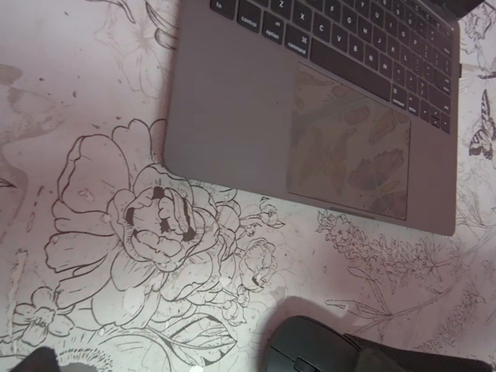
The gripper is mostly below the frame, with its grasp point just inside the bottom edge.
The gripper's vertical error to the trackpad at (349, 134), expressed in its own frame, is 2.0 centimeters up.
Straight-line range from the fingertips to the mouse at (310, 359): 12.0 centimeters.
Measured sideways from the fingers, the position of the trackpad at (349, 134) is 10.7 centimeters to the right.
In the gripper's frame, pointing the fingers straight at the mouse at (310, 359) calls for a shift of 6.2 centimeters to the right and 8.2 centimeters down.
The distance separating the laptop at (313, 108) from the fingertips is 17.7 centimeters.
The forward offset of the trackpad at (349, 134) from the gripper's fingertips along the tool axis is 16.5 centimeters.
